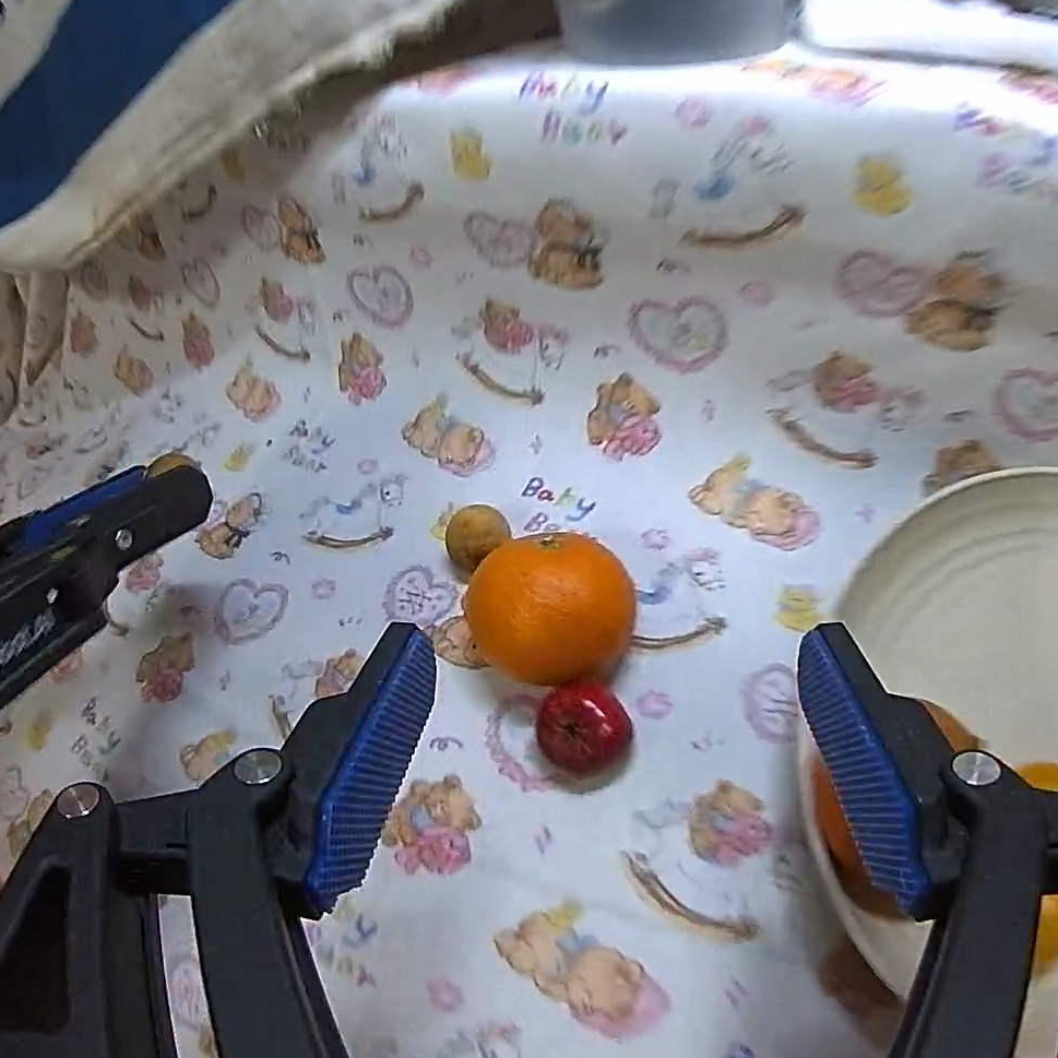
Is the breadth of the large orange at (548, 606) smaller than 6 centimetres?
yes
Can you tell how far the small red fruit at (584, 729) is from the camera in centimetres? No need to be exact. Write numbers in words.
seventeen centimetres
